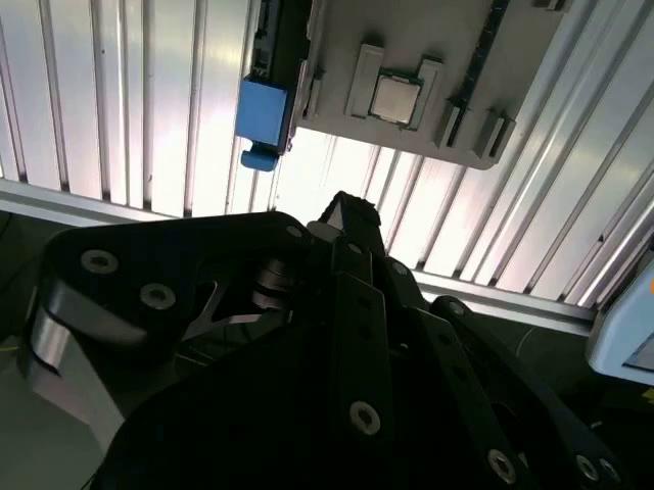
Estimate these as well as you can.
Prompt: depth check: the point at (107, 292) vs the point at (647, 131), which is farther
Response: the point at (647, 131)

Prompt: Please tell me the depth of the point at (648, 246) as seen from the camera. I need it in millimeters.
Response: about 386 mm

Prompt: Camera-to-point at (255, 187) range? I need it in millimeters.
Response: about 381 mm

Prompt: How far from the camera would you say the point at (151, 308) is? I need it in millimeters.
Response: about 70 mm

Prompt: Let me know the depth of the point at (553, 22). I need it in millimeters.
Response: about 292 mm

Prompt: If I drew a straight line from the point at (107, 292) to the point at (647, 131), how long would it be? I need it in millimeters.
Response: about 420 mm

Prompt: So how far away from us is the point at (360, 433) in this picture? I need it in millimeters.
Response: about 61 mm

